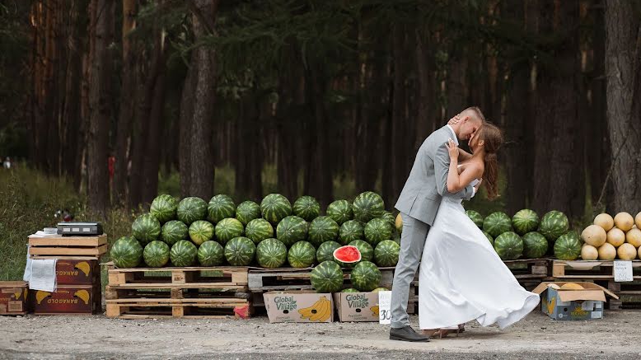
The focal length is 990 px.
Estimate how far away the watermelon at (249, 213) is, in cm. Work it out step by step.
Opposite edges: (235, 213), (261, 213)
True span ≈ 29.3 cm
Apparent span = 261 - 235 = 26 px
Distance from the camera = focal length · true span / apparent span = 990 · 29.3 / 26 = 1115.7 cm
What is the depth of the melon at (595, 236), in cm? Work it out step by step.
Opposite edges: (582, 230), (606, 239)
True span ≈ 29.3 cm
Apparent span = √((606 - 582)² + (239 - 230)²) = 26 px
Distance from the camera = focal length · true span / apparent span = 990 · 29.3 / 26 = 1115.7 cm
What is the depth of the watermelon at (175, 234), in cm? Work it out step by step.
Opposite edges: (160, 233), (188, 233)
True span ≈ 31.0 cm
Apparent span = 188 - 160 = 28 px
Distance from the camera = focal length · true span / apparent span = 990 · 31.0 / 28 = 1096.1 cm
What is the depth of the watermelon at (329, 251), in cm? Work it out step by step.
Opposite edges: (318, 246), (340, 246)
True span ≈ 24.4 cm
Apparent span = 340 - 318 = 22 px
Distance from the camera = focal length · true span / apparent span = 990 · 24.4 / 22 = 1098.0 cm
